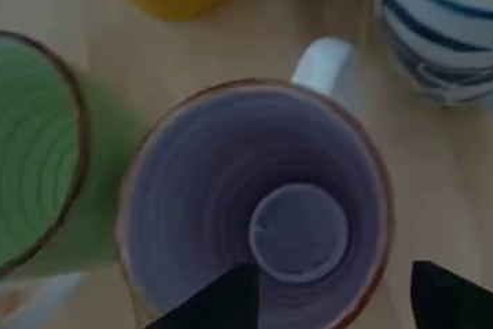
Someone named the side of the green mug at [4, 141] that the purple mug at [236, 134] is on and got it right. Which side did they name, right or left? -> Right.
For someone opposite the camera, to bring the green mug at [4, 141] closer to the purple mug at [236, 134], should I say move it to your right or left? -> Left.
